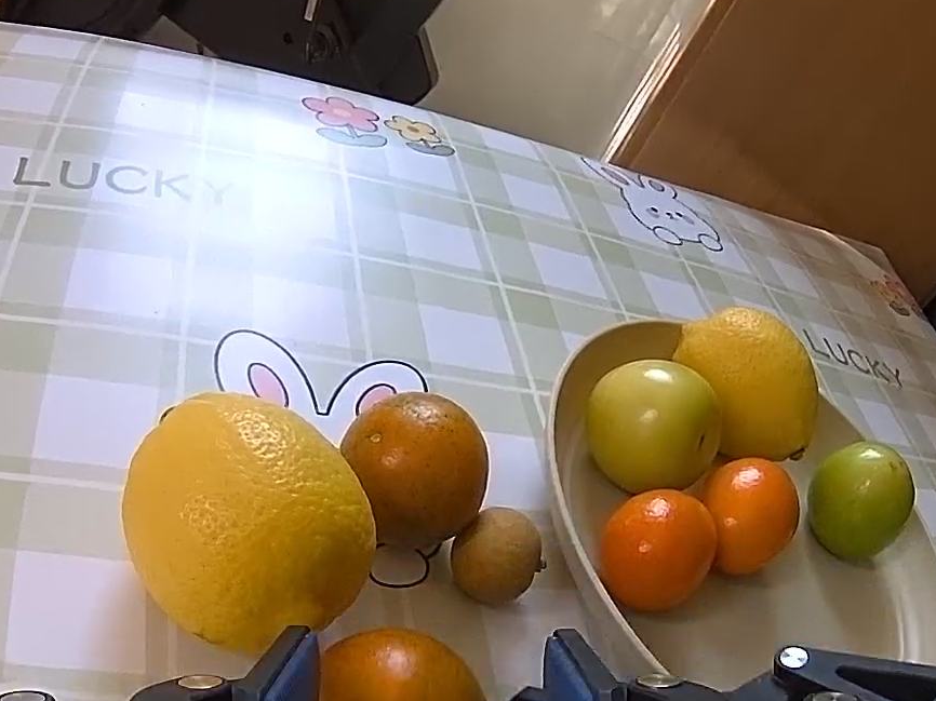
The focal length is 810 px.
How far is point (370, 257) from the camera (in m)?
0.31
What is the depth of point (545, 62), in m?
1.27
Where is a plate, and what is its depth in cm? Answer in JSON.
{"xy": [886, 605], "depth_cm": 29.2}
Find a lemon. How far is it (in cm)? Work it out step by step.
Position in the image: (243, 512)
Opposite edges: (151, 431), (336, 616)
Size in pixels = sqrt((336 - 151)^2 + (616 - 431)^2) = 262 px
Physical size: about 5.8 cm
Depth = focal length * physical size / size in pixels = 810 * 5.8 / 262 = 17.9 cm
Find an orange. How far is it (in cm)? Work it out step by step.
Position in the image: (658, 542)
Opposite edges: (658, 490), (658, 610)
Size in pixels = 610 - 490 = 120 px
Physical size: about 3.6 cm
Depth = focal length * physical size / size in pixels = 810 * 3.6 / 120 = 24.3 cm
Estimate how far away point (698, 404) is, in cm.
25.5
